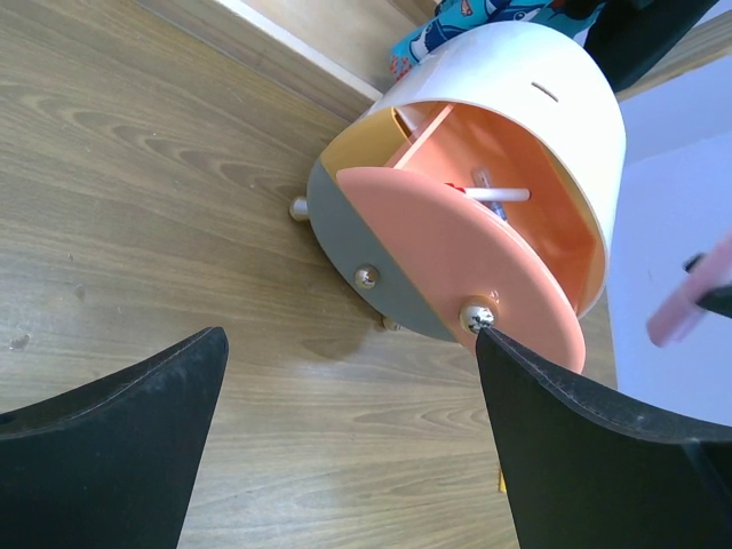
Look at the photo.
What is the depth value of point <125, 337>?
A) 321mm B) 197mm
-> A) 321mm
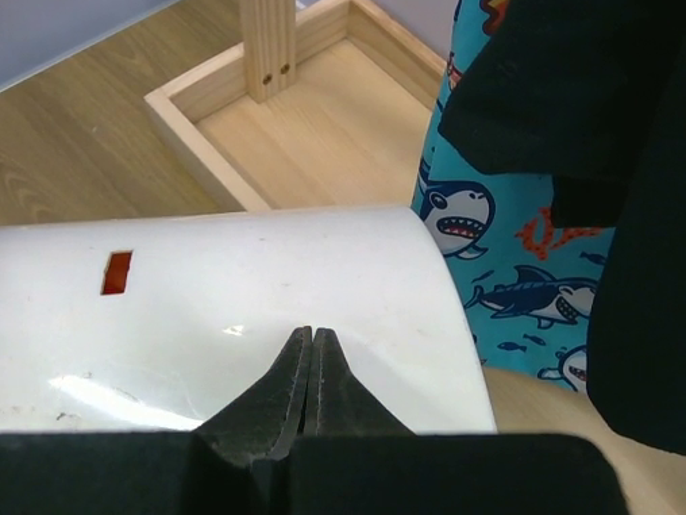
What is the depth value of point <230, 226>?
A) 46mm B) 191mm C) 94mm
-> B) 191mm
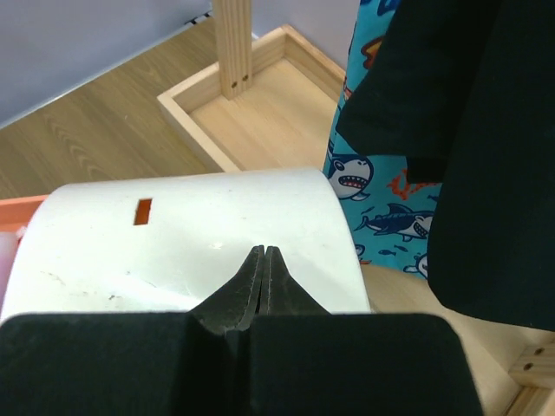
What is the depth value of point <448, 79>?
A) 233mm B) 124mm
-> B) 124mm
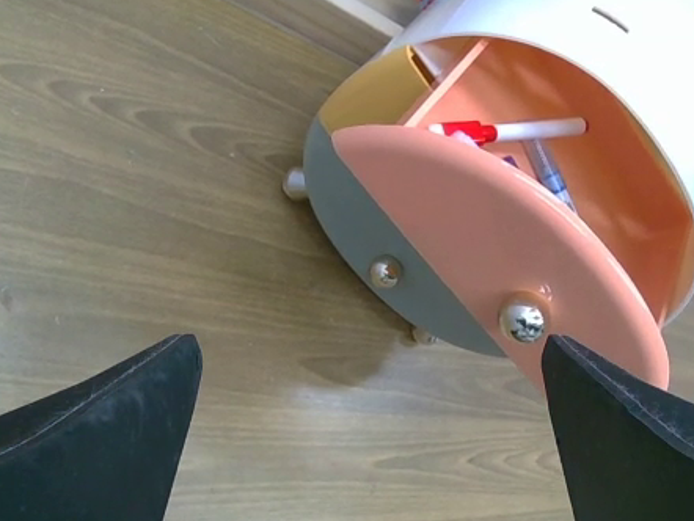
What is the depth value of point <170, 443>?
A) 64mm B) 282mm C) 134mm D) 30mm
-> C) 134mm
